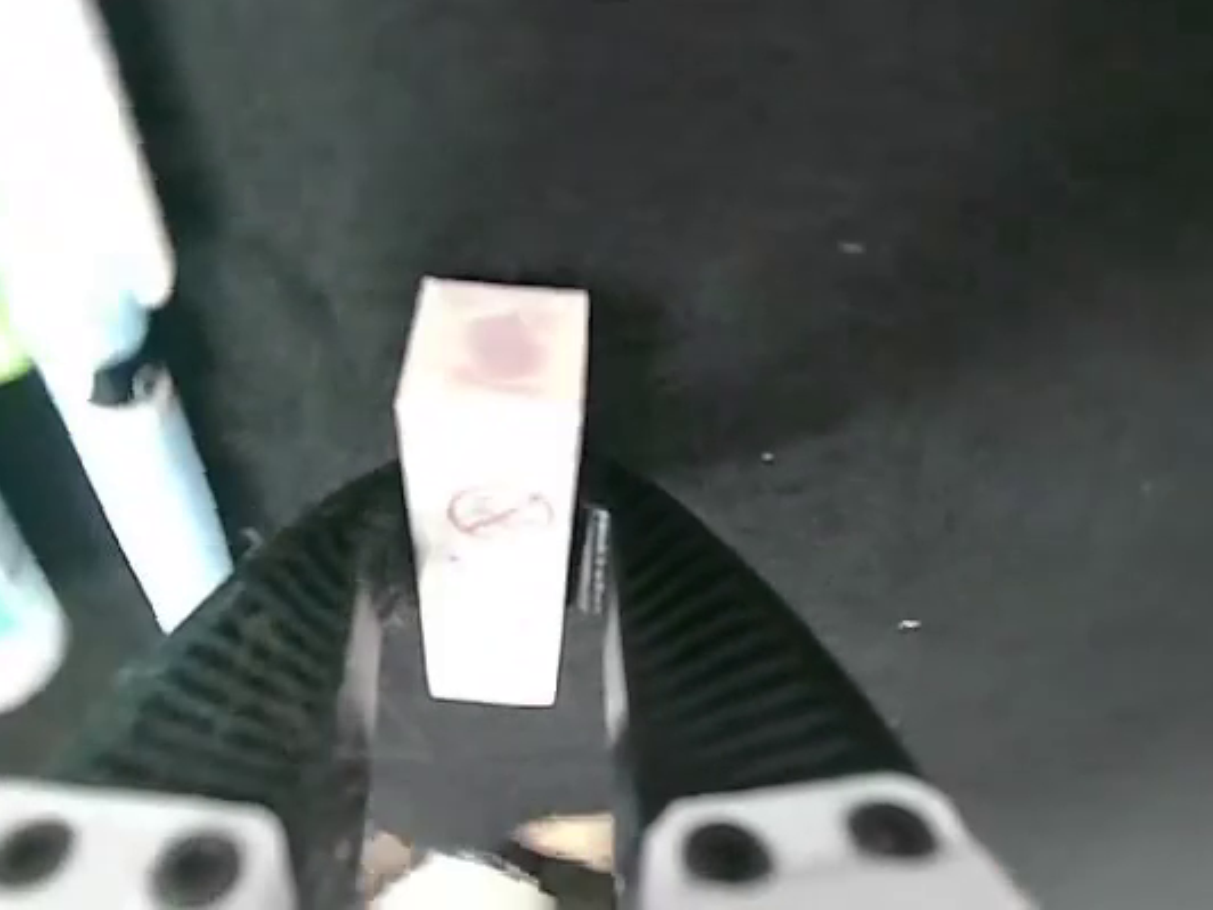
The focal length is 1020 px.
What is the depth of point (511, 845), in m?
0.216
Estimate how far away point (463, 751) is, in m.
0.183
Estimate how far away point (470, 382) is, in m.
0.098
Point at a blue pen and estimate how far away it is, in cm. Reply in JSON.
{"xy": [21, 112], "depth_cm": 8.3}
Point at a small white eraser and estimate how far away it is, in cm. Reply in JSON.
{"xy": [491, 489], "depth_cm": 10.8}
